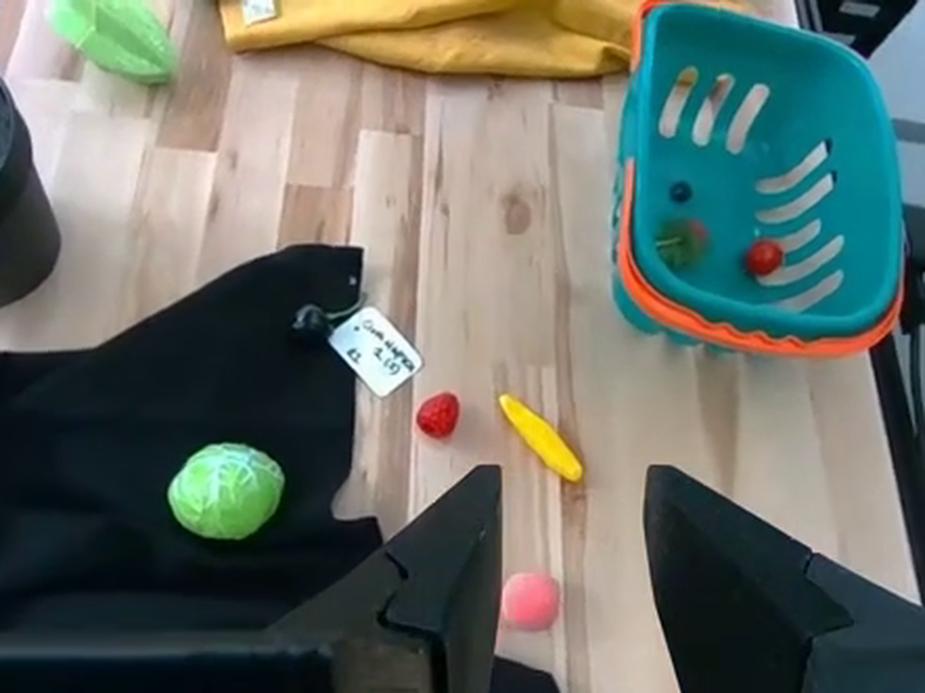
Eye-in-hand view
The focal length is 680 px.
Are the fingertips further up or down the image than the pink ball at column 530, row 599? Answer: up
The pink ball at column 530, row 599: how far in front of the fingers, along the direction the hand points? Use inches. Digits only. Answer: 8.0
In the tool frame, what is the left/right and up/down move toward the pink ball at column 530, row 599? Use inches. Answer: 0.3 left, 6.9 down
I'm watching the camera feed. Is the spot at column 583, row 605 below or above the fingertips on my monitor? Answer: below
